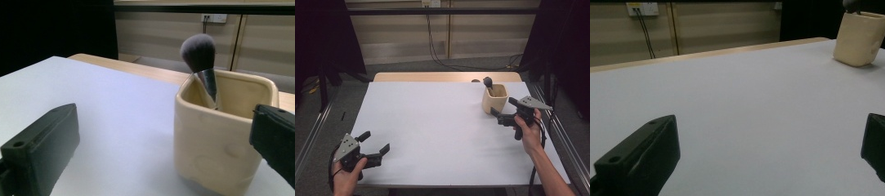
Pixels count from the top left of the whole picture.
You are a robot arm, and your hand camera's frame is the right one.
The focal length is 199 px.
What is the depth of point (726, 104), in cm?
30.3
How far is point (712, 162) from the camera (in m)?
0.209
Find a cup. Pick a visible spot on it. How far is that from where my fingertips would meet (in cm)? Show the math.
Where the fingertips would meet: pixel (767, 122), depth: about 11.4 cm
Cup: pixel (861, 38), depth: about 42.8 cm
Forward = object depth - fingertip depth = 42.8 - 11.4 = 31.4 cm
Right of the fingertips: about 23.1 cm
Down from the fingertips: about -16.2 cm
Distance = sqrt(forward^2 + right^2 + down^2) = sqrt(31.4^2 + 23.1^2 + (-16.2)^2) = 42.2 cm
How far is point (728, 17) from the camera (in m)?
1.608
